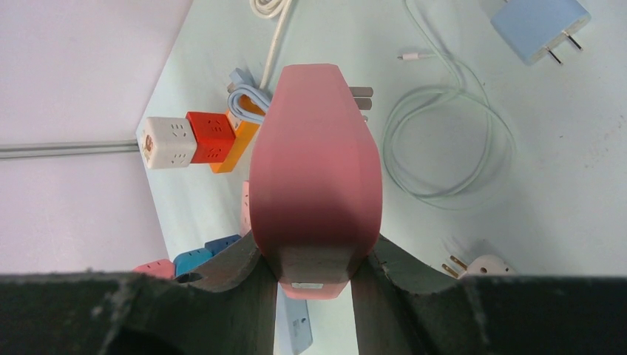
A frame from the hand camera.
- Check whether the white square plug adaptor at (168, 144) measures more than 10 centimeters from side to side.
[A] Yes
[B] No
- [B]
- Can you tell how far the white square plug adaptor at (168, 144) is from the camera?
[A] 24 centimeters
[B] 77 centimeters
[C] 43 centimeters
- [C]
